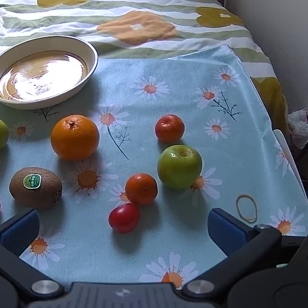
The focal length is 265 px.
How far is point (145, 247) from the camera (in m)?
0.268
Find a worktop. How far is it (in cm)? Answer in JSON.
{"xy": [189, 88], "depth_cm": 42.6}
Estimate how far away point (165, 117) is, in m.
0.345
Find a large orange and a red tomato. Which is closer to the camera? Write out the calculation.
Large orange: at (75, 137), depth ≈ 30.8 cm
Red tomato: at (124, 218), depth ≈ 26.9 cm
Depths: 26.9 < 30.8
Closer: red tomato
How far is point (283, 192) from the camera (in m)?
0.282
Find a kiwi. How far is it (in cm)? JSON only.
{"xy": [36, 187], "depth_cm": 27.4}
